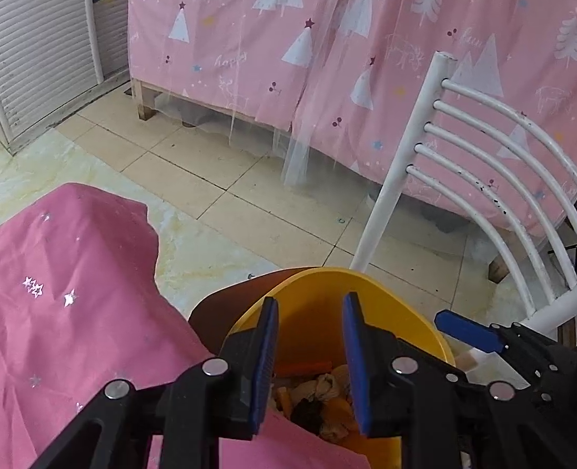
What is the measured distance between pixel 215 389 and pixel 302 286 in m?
0.286

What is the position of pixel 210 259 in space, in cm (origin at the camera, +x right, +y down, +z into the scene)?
(-26.8, 8.7, 108.9)

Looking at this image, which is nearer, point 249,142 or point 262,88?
point 262,88

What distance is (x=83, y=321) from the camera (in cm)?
17.7

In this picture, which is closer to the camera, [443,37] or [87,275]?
[87,275]

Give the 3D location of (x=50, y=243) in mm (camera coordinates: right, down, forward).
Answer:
(-192, 9, 209)

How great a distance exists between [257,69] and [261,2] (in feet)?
0.856

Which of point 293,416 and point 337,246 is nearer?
point 293,416

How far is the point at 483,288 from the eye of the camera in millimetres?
1104

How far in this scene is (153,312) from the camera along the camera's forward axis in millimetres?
197

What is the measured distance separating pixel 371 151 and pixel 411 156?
2.101ft

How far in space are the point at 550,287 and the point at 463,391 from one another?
33.0 cm

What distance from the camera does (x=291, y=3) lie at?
891 mm

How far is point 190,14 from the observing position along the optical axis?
1.033m

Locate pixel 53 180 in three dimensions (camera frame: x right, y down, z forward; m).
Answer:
(-1.138, -0.249, 1.245)

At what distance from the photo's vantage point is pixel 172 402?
0.064 m

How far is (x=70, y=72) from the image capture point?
1.426 m

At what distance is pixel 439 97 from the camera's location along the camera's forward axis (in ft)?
1.184

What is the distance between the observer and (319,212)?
4.160 ft

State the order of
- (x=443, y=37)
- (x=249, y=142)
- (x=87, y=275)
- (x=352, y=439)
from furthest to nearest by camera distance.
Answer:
(x=249, y=142), (x=443, y=37), (x=352, y=439), (x=87, y=275)

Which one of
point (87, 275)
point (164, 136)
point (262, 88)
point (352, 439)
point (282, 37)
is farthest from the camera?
point (164, 136)

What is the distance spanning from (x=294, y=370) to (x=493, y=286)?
3.469 feet
